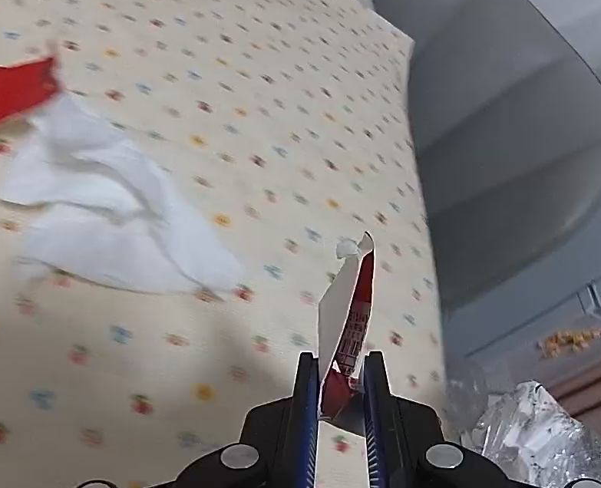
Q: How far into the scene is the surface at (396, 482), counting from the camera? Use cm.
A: Its depth is about 7.2 centimetres.
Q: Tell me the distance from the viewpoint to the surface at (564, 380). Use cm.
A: 129.1 centimetres, roughly.
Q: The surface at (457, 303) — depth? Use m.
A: Maybe 0.585 metres.
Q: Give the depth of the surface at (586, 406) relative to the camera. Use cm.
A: Roughly 121.2 centimetres.
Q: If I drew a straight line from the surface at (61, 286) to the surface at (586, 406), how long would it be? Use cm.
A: Straight line: 151.2 centimetres.
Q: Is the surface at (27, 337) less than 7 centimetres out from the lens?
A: nope
